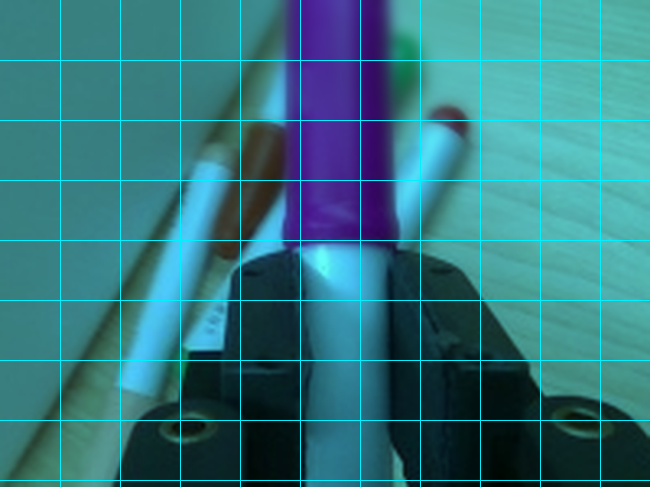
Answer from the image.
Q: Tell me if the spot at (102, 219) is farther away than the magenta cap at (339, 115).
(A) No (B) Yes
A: (B)
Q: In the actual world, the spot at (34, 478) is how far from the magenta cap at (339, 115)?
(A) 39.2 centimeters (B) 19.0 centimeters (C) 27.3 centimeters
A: (B)
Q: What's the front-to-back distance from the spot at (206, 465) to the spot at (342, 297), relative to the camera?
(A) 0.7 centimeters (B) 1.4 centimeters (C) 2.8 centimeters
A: (C)
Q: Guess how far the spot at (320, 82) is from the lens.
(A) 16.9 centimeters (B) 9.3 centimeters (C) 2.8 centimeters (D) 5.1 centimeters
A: (B)
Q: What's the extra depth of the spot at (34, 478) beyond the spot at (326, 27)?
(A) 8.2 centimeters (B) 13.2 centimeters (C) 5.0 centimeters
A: (B)
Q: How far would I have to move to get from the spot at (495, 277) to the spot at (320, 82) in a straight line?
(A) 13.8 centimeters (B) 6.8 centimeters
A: (A)
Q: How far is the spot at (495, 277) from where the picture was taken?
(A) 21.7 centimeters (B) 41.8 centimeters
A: (A)
